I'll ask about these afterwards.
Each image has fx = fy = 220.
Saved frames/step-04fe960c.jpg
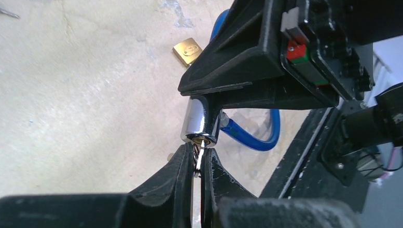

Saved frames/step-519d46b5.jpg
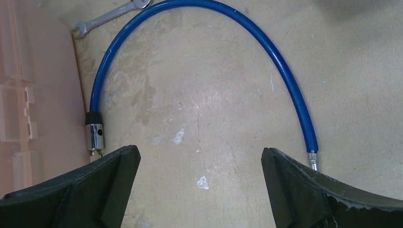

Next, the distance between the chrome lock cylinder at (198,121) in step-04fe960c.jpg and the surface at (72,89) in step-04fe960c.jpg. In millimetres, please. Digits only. 174
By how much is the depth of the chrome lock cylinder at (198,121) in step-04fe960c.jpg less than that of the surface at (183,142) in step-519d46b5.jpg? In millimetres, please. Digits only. 167
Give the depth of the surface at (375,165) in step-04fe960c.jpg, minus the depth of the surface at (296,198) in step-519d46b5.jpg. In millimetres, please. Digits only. 289
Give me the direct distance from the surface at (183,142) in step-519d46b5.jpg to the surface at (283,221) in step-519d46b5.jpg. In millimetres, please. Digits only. 212
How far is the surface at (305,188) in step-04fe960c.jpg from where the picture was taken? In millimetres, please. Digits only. 318
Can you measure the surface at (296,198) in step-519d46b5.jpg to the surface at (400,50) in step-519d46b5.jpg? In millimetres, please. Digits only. 235
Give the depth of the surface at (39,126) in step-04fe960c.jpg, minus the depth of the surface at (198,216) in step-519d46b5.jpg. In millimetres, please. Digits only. -66
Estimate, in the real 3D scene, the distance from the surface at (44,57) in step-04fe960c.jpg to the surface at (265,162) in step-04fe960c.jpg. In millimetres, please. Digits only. 296
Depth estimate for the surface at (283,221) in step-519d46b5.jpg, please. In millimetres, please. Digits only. 106
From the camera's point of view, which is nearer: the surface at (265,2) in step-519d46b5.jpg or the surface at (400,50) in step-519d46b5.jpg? surface at (400,50) in step-519d46b5.jpg
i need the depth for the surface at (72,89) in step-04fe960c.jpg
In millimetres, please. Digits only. 244
